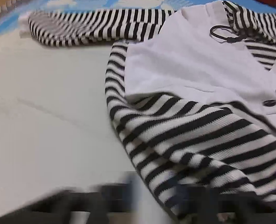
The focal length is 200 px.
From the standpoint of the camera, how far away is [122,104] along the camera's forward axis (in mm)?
218

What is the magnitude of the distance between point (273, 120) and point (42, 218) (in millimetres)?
239

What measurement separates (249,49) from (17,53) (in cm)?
49.9

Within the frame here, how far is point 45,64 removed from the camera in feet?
1.08

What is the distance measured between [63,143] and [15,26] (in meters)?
0.53

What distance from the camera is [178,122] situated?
17.2 cm

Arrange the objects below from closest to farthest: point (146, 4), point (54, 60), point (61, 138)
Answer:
point (61, 138) < point (54, 60) < point (146, 4)

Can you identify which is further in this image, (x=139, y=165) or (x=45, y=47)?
(x=45, y=47)

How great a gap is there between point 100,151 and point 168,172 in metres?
0.08

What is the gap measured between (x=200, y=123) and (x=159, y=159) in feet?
0.17

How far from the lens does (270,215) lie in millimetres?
56

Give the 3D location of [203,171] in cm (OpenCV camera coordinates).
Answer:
(5.4, 4.9, 15.0)

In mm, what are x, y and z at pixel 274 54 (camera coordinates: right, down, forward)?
(267, -123, 306)

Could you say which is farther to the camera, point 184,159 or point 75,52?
point 75,52

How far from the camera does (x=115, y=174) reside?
19.3 cm

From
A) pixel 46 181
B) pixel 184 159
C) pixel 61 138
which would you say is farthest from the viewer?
pixel 61 138

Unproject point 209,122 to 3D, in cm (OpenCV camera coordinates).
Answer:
(6.4, 0.9, 16.6)

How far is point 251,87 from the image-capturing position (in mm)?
247

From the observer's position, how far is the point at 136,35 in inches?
13.30

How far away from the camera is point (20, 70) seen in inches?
12.94

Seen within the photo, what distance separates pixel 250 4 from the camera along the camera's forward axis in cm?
58.5

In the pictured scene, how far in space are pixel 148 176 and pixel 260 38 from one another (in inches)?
14.76

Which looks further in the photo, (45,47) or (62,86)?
(45,47)
